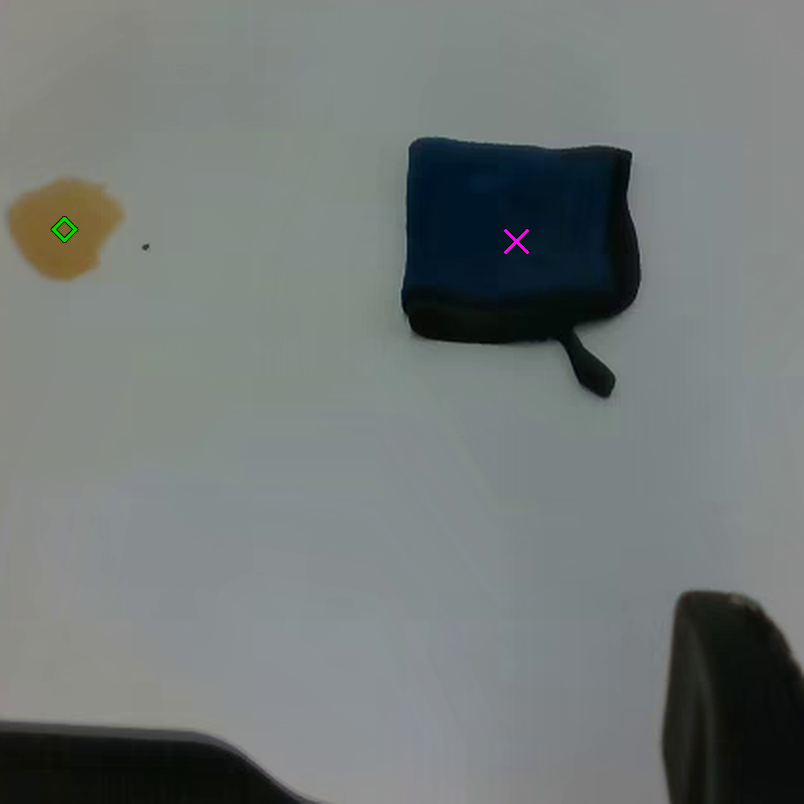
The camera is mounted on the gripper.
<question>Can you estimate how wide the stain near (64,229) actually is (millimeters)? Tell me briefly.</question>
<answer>Close to 56 mm.</answer>
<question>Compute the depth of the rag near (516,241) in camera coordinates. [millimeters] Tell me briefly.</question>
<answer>Somewhere near 568 mm.</answer>
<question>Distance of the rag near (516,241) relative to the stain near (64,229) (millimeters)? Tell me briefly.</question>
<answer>~237 mm</answer>
